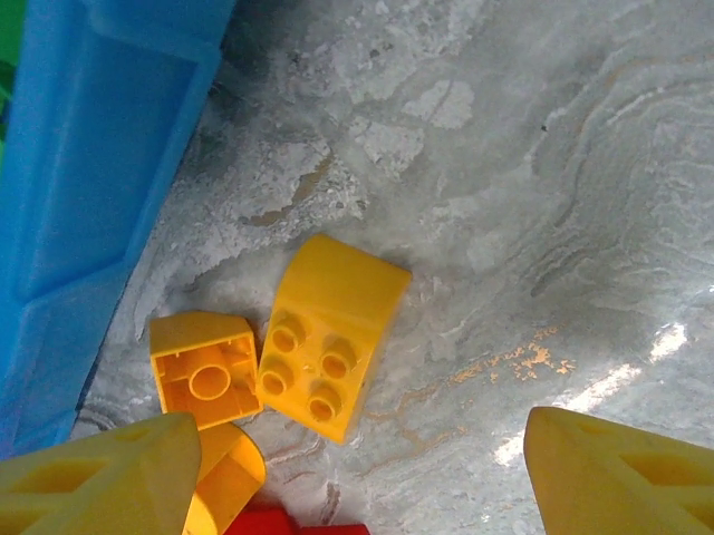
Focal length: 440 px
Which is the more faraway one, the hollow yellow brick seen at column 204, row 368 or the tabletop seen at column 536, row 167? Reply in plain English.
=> Of the hollow yellow brick seen at column 204, row 368 and the tabletop seen at column 536, row 167, the one farther from the camera is the hollow yellow brick.
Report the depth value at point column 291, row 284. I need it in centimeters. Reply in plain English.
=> The range from the camera to point column 291, row 284 is 12.0 centimeters.
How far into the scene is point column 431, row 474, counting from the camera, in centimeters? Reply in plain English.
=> The z-distance from the camera to point column 431, row 474 is 14.4 centimeters.
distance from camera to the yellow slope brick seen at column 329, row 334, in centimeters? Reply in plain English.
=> The distance from the camera to the yellow slope brick seen at column 329, row 334 is 12.0 centimeters.
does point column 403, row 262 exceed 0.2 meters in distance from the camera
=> No.
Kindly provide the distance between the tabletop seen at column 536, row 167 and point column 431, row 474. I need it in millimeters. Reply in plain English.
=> The distance of the tabletop seen at column 536, row 167 from point column 431, row 474 is about 103 millimeters.
